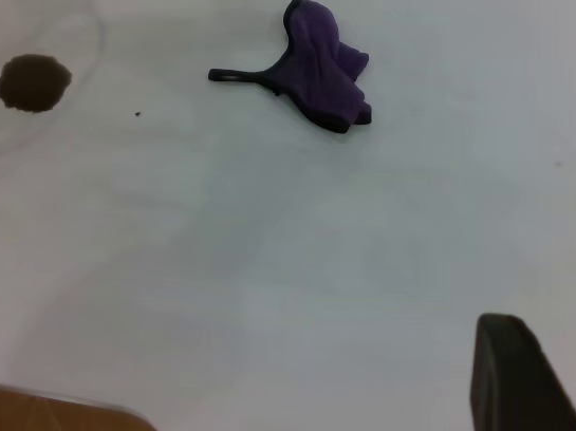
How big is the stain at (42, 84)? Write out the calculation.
True size ≈ 6.1 cm
Endpoints: (1, 75), (65, 90)
Size in pixels = √((65 - 1)² + (90 - 75)²) = 66 px
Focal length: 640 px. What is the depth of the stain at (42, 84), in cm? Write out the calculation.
Depth = focal length · true size / size in pixels = 640 · 6.1 / 66 = 59.2 cm
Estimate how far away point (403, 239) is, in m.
0.52
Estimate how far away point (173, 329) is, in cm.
47.6
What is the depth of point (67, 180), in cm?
53.7
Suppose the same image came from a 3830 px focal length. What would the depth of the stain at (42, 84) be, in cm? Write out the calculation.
Depth = focal length · true size / size in pixels = 3830 · 6.1 / 66 = 354.0 cm
